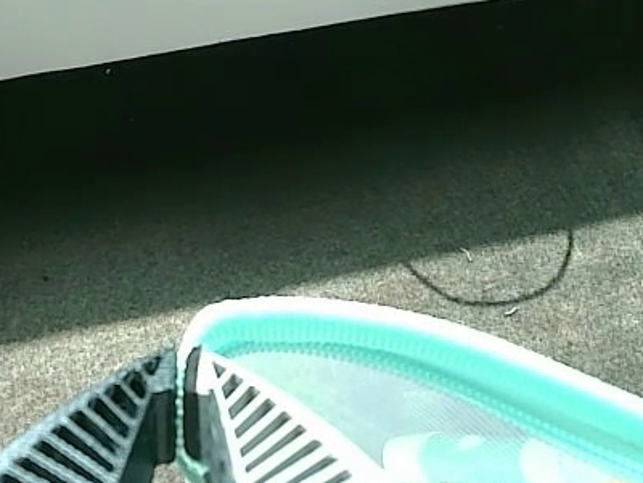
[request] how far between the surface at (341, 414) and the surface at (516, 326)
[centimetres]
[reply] ~13.8 centimeters
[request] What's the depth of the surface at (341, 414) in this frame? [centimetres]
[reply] ~16.8 centimeters
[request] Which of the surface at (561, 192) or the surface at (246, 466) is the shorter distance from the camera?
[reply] The surface at (246, 466)
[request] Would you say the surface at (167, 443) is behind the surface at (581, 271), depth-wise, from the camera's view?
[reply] No
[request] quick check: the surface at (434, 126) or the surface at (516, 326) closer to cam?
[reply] The surface at (516, 326)
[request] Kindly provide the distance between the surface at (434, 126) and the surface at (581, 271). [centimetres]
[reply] ~8.7 centimeters
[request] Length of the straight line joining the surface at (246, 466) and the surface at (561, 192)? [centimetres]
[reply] ~23.8 centimeters
